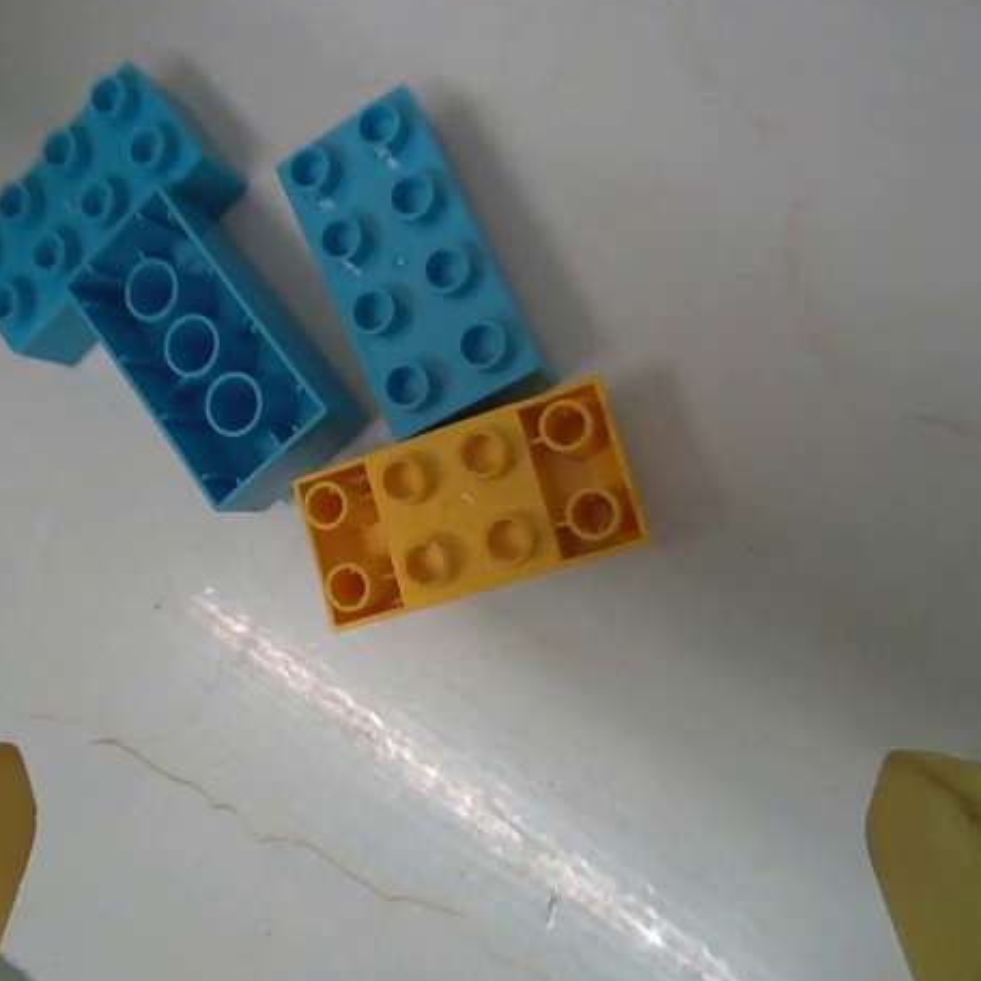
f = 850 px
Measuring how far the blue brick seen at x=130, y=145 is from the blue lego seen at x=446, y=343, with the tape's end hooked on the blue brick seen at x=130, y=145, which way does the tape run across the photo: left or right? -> right
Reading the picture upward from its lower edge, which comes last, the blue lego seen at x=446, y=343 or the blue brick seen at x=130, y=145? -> the blue brick
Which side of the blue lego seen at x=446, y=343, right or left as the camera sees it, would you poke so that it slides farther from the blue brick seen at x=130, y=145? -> left
